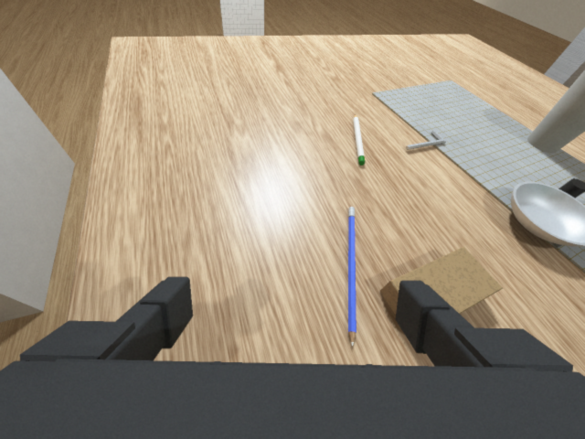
- distance the hex key at pixel (429, 144) to the bowl at pixel (549, 213) (centimetres): 17
- range to the bowl at pixel (549, 213) (centimetres): 31
- camera range to the cap at pixel (573, 187) (centimetres): 31
